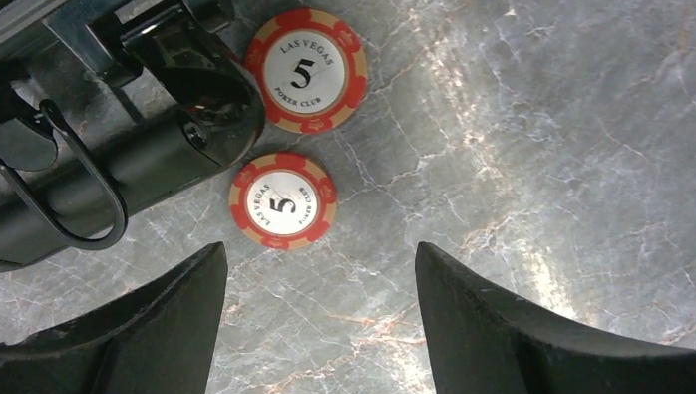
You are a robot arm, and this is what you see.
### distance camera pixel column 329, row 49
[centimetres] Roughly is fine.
14

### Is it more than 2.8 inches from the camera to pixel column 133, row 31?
Yes

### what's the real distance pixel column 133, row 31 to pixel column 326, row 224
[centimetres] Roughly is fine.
9

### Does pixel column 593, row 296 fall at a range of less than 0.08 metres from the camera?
No

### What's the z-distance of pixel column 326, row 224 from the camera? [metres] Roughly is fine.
0.16

